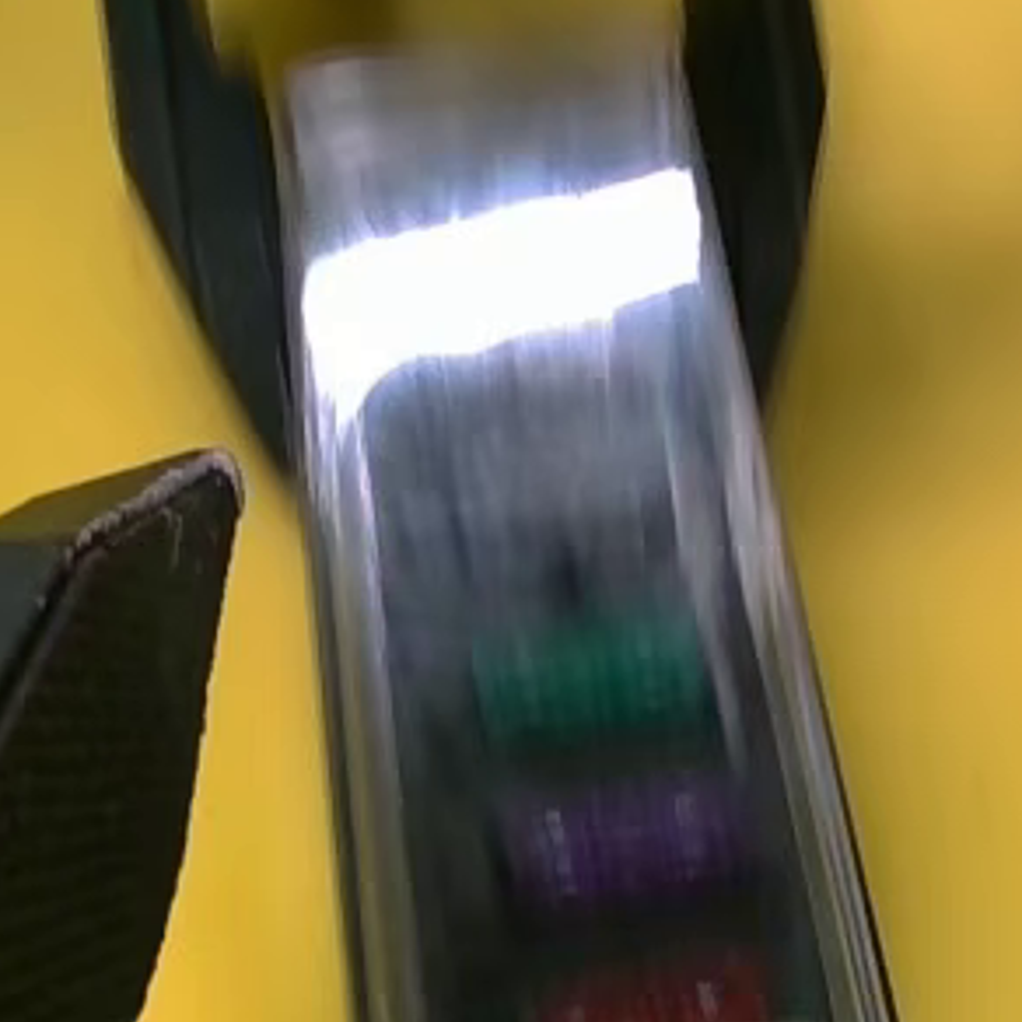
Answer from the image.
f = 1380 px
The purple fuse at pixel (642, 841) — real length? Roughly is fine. 2 cm
